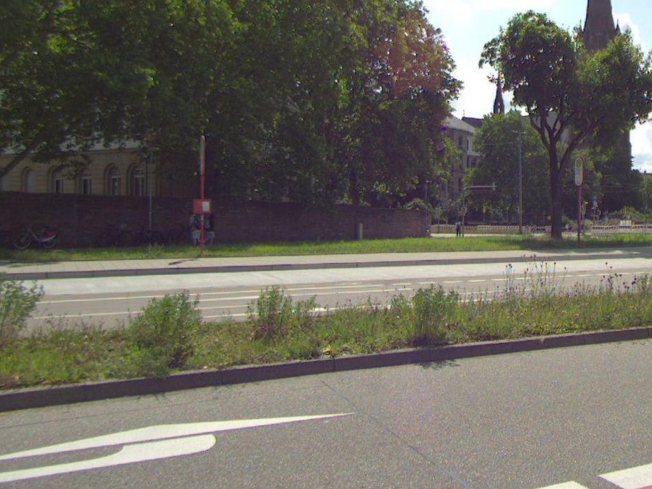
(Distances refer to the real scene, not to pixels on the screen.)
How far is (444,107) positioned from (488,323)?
39.4 m

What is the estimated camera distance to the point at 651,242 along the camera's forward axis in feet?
89.3

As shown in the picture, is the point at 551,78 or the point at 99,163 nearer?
the point at 551,78

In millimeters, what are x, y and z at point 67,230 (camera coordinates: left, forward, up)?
(11012, 32751, 648)

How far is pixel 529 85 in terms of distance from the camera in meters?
32.3

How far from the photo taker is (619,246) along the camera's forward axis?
24.8 metres

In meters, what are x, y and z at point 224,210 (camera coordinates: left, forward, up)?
(5.30, 39.12, 1.80)

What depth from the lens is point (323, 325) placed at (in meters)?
7.79

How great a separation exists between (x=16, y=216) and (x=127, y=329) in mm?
26069

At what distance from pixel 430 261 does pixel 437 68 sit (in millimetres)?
27027

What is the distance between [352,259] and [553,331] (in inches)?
539

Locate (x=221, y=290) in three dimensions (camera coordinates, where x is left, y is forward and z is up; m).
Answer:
(1.93, 13.94, -0.83)

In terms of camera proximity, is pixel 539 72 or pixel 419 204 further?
pixel 419 204

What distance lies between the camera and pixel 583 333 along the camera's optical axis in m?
7.56

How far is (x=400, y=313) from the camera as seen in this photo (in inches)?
284

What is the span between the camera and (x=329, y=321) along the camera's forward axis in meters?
7.37

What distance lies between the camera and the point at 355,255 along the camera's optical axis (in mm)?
21293

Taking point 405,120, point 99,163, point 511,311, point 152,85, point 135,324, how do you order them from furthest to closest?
point 99,163
point 405,120
point 152,85
point 511,311
point 135,324

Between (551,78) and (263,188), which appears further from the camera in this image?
(263,188)

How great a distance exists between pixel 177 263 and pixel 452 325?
12.7 m

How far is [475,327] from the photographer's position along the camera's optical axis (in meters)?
7.49

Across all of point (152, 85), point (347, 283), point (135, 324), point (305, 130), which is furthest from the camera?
point (305, 130)

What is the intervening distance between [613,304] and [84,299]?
8.76 meters
